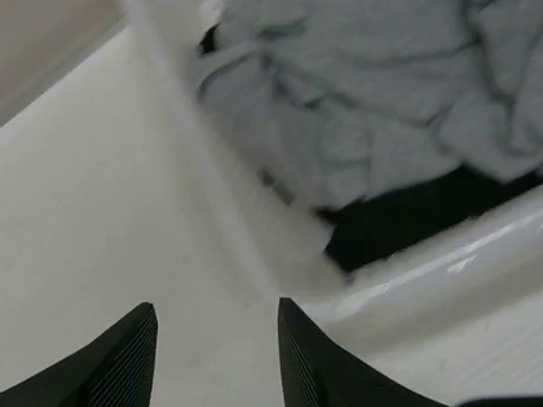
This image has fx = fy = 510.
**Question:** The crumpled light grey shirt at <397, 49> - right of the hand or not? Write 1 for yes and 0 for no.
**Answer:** 1

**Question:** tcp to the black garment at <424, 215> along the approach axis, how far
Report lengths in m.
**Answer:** approx. 0.133 m

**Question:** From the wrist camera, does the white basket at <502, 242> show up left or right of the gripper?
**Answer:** right

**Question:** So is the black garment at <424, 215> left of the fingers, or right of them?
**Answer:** right

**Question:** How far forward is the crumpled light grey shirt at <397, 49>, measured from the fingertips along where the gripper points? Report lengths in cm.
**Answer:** approx. 23.6 cm

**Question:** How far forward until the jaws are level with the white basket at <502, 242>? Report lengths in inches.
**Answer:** approx. 2.7 in

